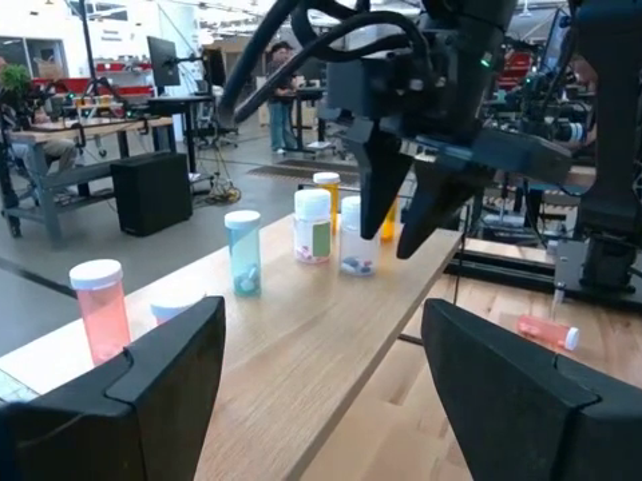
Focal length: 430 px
Report the depth value at the point at (187, 400).
[A] 12.7 cm
[B] 2.7 cm
[C] 7.5 cm
[D] 4.5 cm
C
Report the depth value at the point at (42, 299).
[A] 231.1 cm
[B] 418.9 cm
A
Report the depth value at the point at (252, 364).
[A] 10.7 cm
[B] 16.5 cm
[C] 25.2 cm
C
Report the depth value at the point at (637, 122).
[A] 16.5 cm
[B] 9.2 cm
[C] 29.6 cm
[D] 53.0 cm
D
Report the depth value at the point at (618, 169).
[A] 55.9 cm
[B] 33.7 cm
A
Report the depth value at the point at (519, 366).
[A] 3.9 cm
[B] 7.2 cm
[C] 1.2 cm
[D] 2.2 cm
B
At what distance from the camera does the point at (161, 217) appear?
[A] 577.1 cm
[B] 332.9 cm
B
